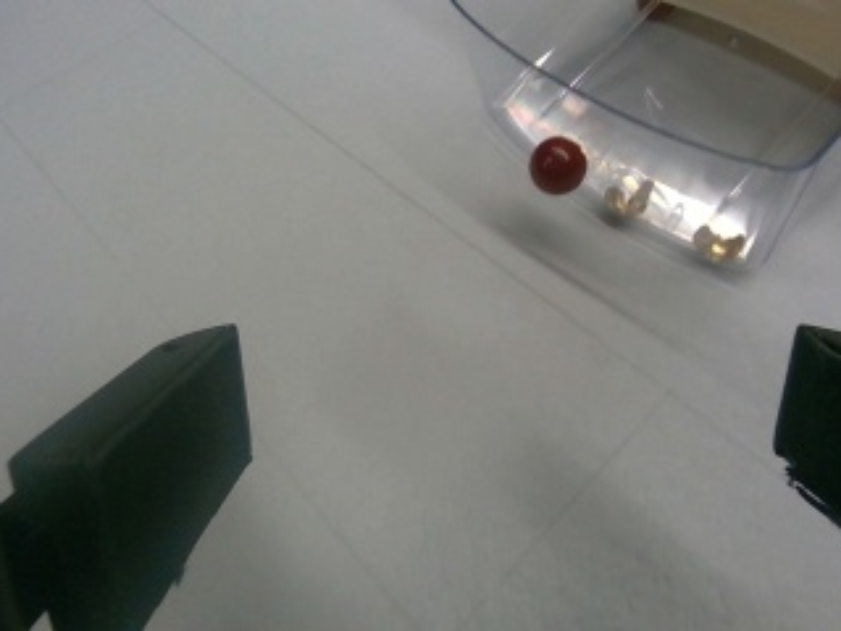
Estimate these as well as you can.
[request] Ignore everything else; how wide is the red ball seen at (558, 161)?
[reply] ~16 mm.
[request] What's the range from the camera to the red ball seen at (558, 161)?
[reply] ~167 mm.
